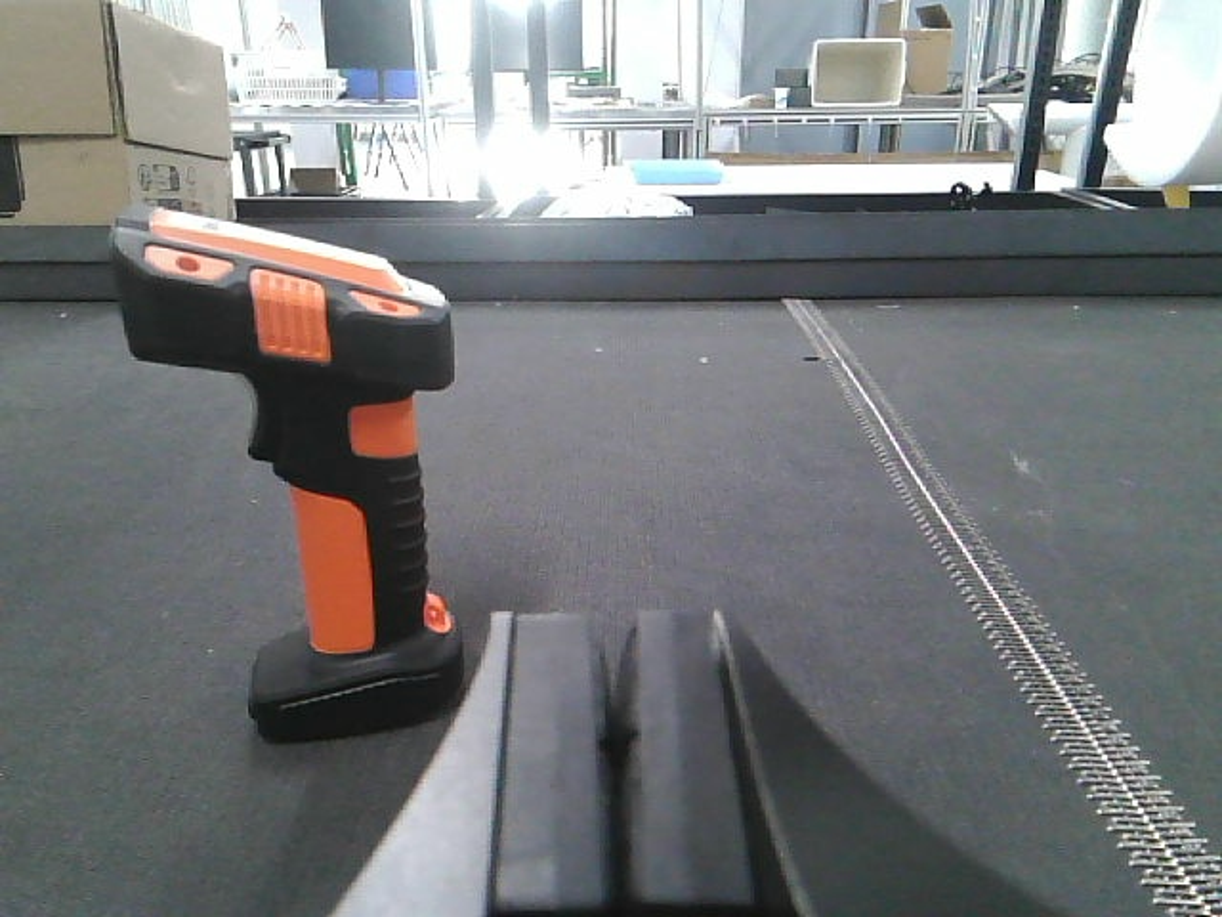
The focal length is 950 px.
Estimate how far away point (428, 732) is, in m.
0.358
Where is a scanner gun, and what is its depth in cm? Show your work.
Position in the image: (314, 470)
Opposite edges: (275, 232), (340, 734)
Apparent size = √((340 - 275)² + (734 - 232)²) = 506 px
Actual size ≈ 18.2 cm
Distance from the camera = focal length · actual size / apparent size = 950 · 18.2 / 506 = 34.2 cm
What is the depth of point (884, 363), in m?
0.760
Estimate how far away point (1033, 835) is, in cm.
30.3
